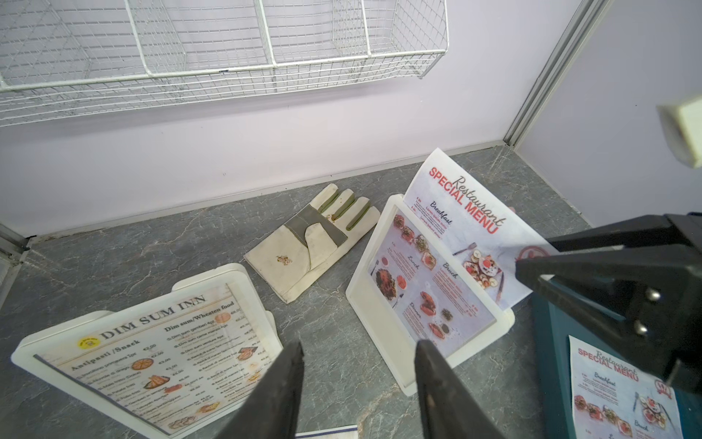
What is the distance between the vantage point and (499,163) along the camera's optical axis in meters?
0.671

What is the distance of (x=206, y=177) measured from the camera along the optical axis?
524 millimetres

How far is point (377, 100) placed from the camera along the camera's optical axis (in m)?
0.537

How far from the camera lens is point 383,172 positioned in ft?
2.056

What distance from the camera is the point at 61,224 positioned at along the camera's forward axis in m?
0.490

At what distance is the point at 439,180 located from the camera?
22.3 cm

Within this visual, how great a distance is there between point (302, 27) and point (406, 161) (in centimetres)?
37.0

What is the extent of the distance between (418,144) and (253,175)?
16.68 inches

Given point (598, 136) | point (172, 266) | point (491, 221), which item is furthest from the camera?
point (598, 136)

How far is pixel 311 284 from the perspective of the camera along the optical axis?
1.445 feet

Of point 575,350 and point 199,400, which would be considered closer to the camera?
point 199,400

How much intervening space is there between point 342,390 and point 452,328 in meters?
0.207

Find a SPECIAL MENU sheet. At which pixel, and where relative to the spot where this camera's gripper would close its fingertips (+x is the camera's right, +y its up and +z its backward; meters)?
[467, 213], offset (0.094, 0.053, -0.110)

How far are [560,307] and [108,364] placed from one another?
1.163 ft

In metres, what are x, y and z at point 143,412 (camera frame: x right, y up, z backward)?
(-0.225, -0.196, -0.262)

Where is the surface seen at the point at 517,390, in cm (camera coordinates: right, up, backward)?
(24.1, -24.1, -36.3)

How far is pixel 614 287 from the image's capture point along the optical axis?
13.2cm

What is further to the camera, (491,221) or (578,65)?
(578,65)
